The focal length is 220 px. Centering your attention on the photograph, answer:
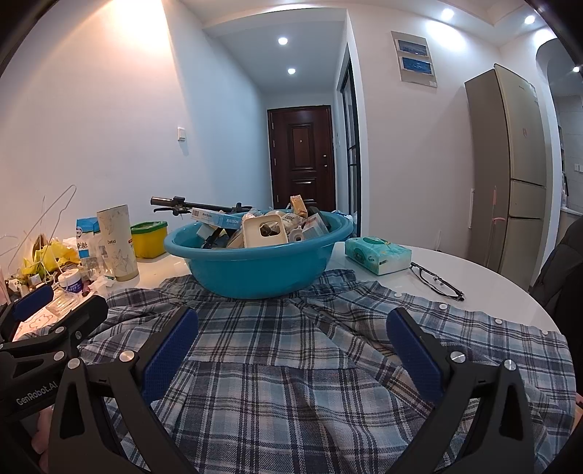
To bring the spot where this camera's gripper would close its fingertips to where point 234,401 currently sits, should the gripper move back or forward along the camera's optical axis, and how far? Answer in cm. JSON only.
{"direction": "forward", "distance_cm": 3.2}

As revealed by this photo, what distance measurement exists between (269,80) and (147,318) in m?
3.645

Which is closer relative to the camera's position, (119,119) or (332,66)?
(119,119)

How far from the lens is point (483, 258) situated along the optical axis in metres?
1.220

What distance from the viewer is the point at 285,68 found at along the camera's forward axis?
2420mm

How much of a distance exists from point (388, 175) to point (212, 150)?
4.697 feet

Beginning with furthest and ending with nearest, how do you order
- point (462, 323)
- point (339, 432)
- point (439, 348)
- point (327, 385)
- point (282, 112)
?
point (282, 112)
point (462, 323)
point (327, 385)
point (339, 432)
point (439, 348)

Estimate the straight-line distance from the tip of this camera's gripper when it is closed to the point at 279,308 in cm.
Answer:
19.1

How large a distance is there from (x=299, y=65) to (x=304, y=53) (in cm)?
38.2

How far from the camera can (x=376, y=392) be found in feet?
0.508

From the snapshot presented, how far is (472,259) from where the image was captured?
1391mm

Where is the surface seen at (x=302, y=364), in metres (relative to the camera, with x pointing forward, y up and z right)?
(0.205, -0.122, 0.012)

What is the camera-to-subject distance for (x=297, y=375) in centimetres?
19.0

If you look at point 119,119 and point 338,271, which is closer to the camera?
point 338,271

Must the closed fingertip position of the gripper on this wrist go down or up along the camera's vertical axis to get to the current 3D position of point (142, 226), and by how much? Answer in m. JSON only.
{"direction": "up", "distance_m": 0.092}

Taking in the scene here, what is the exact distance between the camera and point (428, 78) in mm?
1100

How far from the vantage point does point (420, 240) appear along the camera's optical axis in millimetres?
1523

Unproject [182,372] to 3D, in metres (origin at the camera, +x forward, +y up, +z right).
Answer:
(0.187, -0.134, -0.113)

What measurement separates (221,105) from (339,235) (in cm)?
213.9

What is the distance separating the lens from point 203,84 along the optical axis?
142.4cm

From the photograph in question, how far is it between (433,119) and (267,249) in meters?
1.715

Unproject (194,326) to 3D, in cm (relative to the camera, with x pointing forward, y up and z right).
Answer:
(9.5, -4.0, -4.6)

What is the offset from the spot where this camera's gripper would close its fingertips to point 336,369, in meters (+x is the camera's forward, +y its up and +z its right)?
(0.060, -0.085, 0.043)

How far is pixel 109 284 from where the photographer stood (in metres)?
0.353

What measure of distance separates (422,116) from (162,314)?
5.917 ft

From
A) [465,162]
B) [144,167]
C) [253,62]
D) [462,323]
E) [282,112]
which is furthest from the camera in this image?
[282,112]

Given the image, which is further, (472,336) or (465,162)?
(465,162)
